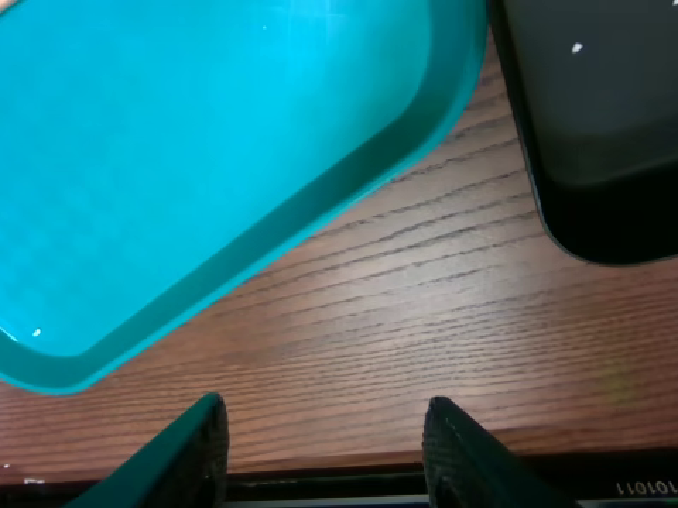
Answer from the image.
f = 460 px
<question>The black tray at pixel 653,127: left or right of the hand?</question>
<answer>Right, judging by the image.</answer>
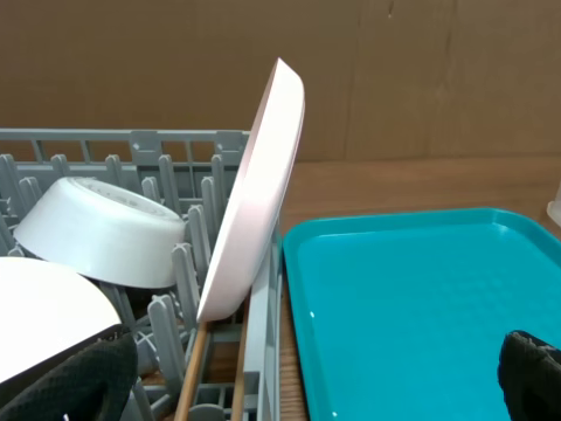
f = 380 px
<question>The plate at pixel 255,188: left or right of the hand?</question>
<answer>Left, judging by the image.</answer>
